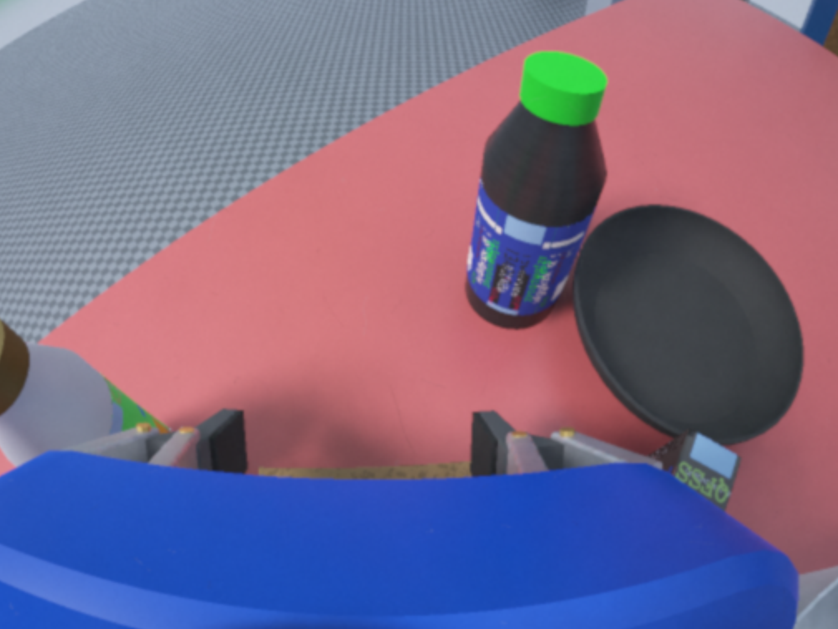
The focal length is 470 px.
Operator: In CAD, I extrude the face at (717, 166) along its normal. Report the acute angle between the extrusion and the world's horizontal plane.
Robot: 90 degrees
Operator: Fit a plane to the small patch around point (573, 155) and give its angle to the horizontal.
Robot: 64 degrees
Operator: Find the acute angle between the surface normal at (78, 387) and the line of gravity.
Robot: 67 degrees
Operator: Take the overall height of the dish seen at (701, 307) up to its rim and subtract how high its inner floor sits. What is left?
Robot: 2.4 centimeters
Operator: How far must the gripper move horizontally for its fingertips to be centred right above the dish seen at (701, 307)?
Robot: 18.1 centimeters
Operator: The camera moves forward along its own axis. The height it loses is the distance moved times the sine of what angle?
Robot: 59 degrees
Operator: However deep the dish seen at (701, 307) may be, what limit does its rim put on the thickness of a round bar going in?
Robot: 14.0 centimeters
